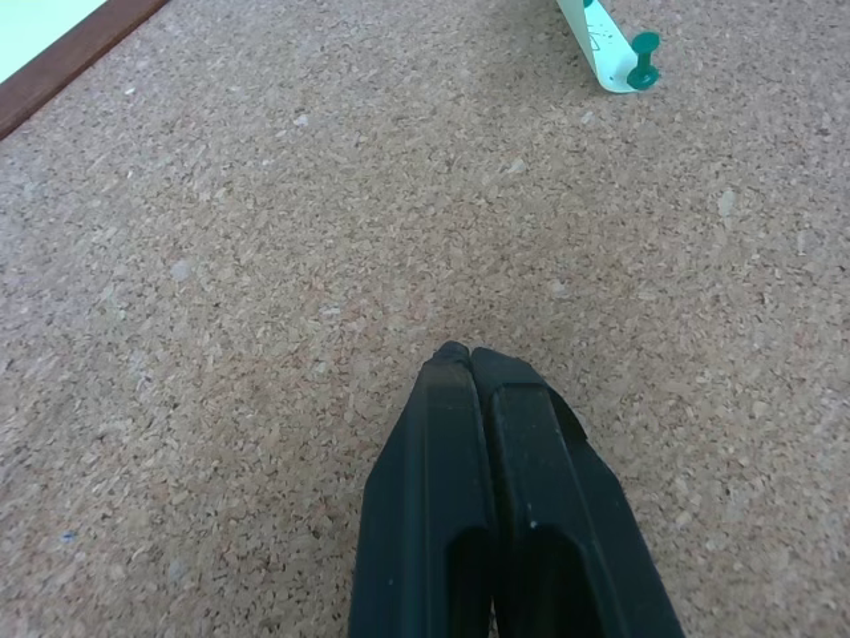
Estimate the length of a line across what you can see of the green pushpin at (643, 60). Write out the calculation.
True size ≈ 1.4 cm
Opposite edges: (643, 32), (643, 89)
Apparent size = 89 − 32 = 57 px
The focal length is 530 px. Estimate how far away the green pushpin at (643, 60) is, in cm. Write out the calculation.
Distance from the camera = focal length × true size / apparent size = 530 × 1.4 / 57 = 13.0 cm
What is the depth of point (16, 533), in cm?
9.8
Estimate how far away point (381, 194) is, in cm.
13.0
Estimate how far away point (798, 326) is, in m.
0.106
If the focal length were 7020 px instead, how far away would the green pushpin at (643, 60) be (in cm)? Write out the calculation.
Distance from the camera = focal length × true size / apparent size = 7020 × 1.4 / 57 = 172.4 cm
